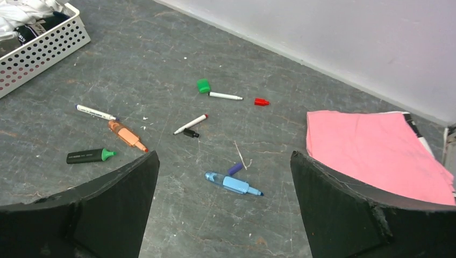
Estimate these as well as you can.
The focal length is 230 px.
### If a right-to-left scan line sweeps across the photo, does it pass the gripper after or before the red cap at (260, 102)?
After

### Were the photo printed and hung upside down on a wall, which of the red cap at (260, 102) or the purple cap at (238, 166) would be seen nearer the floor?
The red cap

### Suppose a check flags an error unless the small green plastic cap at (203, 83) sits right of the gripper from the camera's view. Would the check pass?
No

